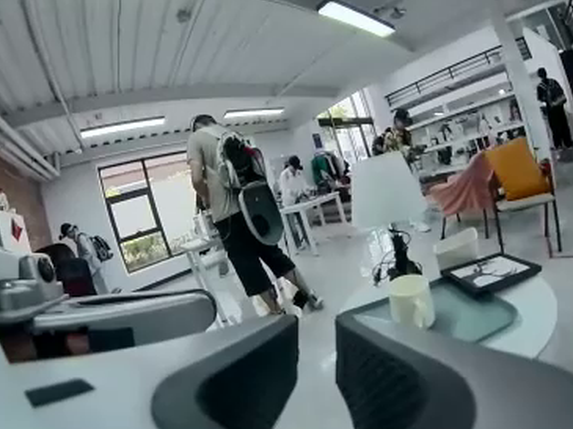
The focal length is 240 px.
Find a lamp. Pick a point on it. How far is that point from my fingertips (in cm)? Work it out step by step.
Where the fingertips would meet: at (296, 309), depth ~ 10.7 cm
Lamp: at (385, 186), depth ~ 55.7 cm
Ahead = object depth - fingertip depth = 55.7 - 10.7 = 45.0 cm
Right of the fingertips ~ 18.6 cm
Down from the fingertips ~ -8.3 cm
Total distance = sqrt(ahead**2 + right**2 + down**2) = sqrt(45.0**2 + 18.6**2 + (-8.3)**2) = 49.4 cm
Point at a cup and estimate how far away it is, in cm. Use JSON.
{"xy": [412, 308], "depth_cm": 39.2}
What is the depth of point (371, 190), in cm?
57.5
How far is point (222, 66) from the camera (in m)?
2.817
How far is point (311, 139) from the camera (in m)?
5.190
